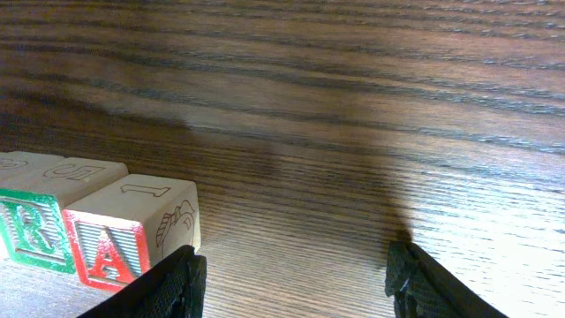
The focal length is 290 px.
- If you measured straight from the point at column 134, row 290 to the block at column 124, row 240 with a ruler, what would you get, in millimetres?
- 28 mm
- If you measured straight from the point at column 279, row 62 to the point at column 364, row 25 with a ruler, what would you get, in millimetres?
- 26 mm
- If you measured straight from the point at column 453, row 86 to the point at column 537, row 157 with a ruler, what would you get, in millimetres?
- 31 mm
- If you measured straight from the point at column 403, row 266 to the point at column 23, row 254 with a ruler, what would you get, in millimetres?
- 127 mm
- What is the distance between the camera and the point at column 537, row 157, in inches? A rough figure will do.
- 3 in
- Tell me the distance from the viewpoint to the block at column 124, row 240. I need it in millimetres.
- 86 mm
